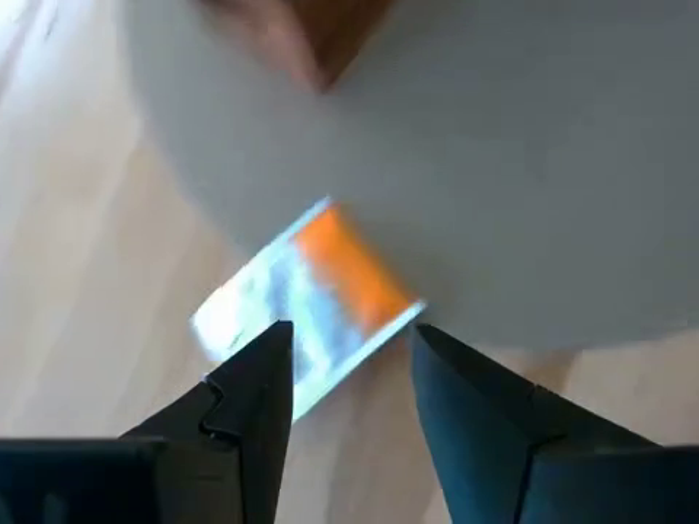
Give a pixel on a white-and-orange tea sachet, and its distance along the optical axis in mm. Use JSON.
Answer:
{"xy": [313, 303], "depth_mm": 203}

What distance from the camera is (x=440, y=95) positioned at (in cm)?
21.3

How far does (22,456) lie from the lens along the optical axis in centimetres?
3.2

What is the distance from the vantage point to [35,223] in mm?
231

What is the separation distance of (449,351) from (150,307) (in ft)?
0.56

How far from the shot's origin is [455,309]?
20.2 centimetres

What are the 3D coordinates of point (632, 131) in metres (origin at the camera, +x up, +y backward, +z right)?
(0.054, -0.202, 0.116)

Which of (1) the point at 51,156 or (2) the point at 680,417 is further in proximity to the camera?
(1) the point at 51,156

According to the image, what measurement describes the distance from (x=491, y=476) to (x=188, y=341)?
17.3cm

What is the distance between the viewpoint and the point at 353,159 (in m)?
0.21

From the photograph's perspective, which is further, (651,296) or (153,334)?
(153,334)

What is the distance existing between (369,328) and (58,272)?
158 mm

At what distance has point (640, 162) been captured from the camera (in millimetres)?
200

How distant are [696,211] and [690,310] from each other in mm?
39

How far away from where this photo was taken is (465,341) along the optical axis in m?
0.20

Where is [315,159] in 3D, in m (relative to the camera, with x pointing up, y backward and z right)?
(0.047, -0.217, -0.016)

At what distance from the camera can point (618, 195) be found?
0.20 meters

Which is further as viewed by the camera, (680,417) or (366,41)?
(366,41)
